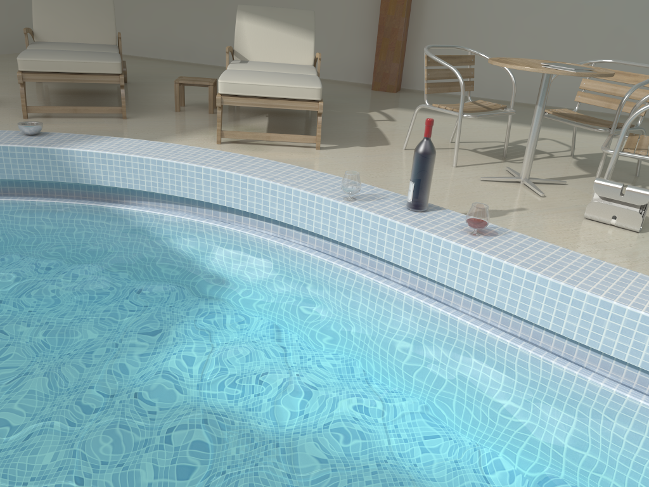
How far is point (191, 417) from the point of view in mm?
1776

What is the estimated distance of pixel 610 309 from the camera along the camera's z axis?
78.6 inches

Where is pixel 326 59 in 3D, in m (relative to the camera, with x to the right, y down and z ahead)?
(0.02, -2.32, 7.09)

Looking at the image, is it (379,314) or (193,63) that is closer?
(379,314)

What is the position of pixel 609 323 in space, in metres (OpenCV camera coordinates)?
(1.02, 0.28, 2.01)

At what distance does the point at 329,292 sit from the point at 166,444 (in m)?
1.12

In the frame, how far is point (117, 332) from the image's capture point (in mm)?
2172

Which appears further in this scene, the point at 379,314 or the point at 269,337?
the point at 379,314

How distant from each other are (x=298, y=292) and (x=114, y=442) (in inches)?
43.5

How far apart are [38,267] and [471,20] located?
218 inches

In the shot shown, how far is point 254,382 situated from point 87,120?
122 inches

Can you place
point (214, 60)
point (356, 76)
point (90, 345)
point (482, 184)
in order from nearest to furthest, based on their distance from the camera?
point (90, 345)
point (482, 184)
point (356, 76)
point (214, 60)

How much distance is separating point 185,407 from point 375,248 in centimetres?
121

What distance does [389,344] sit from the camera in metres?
2.24

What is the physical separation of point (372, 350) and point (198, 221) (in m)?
1.51

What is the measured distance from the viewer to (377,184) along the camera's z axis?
10.8ft

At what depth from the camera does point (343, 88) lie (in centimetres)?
671

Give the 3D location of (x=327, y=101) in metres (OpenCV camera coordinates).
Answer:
(0.04, -1.46, 5.78)

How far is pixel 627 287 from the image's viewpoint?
6.88 feet

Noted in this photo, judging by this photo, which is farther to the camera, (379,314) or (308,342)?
(379,314)

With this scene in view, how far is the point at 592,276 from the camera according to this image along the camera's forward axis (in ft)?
7.11

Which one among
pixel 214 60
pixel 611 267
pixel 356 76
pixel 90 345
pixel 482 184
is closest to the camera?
pixel 90 345

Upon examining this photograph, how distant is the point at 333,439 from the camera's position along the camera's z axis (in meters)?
1.74
